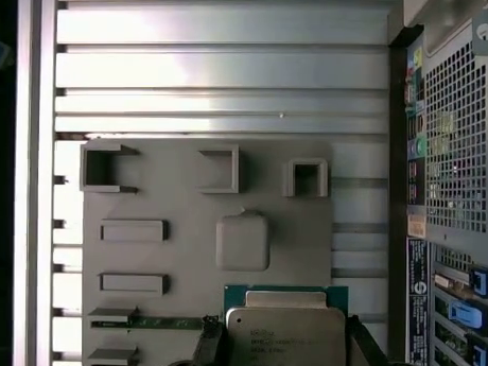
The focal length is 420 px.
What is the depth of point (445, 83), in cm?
27.9
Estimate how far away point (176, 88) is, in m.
0.375
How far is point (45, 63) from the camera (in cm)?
37.9
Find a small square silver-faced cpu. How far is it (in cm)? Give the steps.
Position in the image: (286, 337)
Opposite edges: (230, 359), (345, 359)
Span in pixels = 345 − 230 = 115 px
True span ≈ 4.0 cm
Depth = focal length × true span / span in pixels = 420 × 4.0 / 115 = 14.6 cm
